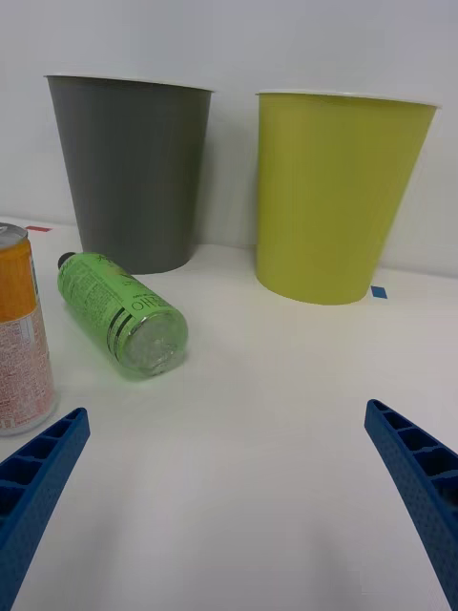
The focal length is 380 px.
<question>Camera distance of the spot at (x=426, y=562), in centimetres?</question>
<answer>20.0</answer>
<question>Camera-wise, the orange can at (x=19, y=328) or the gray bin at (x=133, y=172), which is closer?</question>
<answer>orange can</answer>
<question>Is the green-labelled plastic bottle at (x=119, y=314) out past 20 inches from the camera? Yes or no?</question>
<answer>No</answer>
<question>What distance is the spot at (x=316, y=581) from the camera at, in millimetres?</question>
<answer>187</answer>
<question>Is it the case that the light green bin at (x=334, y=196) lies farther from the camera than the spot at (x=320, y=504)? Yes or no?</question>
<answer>Yes</answer>
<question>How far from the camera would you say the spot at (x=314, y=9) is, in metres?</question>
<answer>0.473</answer>
